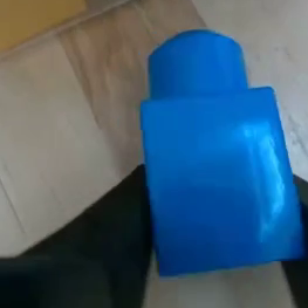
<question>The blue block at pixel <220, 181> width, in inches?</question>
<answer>About 1.3 inches across.</answer>
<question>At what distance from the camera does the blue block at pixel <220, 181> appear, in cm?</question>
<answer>It's about 8.2 centimetres away.</answer>
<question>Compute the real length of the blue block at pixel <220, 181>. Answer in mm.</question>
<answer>Best guess, 57 millimetres.</answer>
